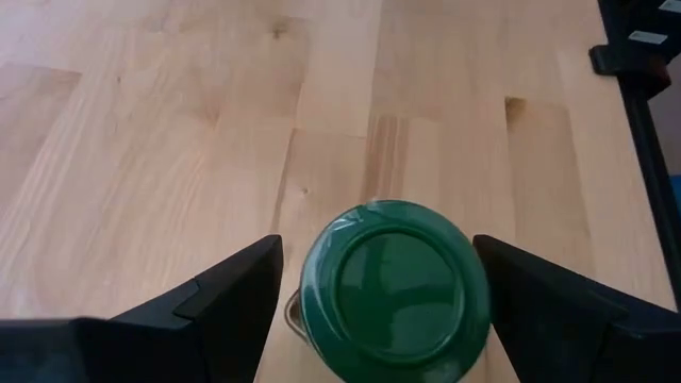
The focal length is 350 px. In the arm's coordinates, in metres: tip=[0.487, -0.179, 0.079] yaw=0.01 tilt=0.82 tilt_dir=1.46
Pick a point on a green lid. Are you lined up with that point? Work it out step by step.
Green lid: at (396, 296)
Where the gripper would land if it went straight down: (375, 255)
Offset right in the image ~ 0.000 m
Offset up in the image ~ -0.017 m
Image right, in the arm's axes = (cos(yaw), sin(yaw)) = (cos(0.01), sin(0.01)) = (1.000, 0.010)
Image up, in the arm's axes = (-sin(yaw), cos(yaw)) = (-0.010, 1.000)
Move = offset right * image right + offset up * image up = 0.000 * (1.000, 0.010) + (-0.017) * (-0.010, 1.000) = (0.000, -0.017) m
Target = tip + move = (0.487, -0.179) + (0.000, -0.017) = (0.487, -0.196) m
Distance to move = sqrt(0.000**2 + (-0.017)**2) = 0.017 m
Lined up (within 0.02 m)? 0.017 < 0.02, so yes
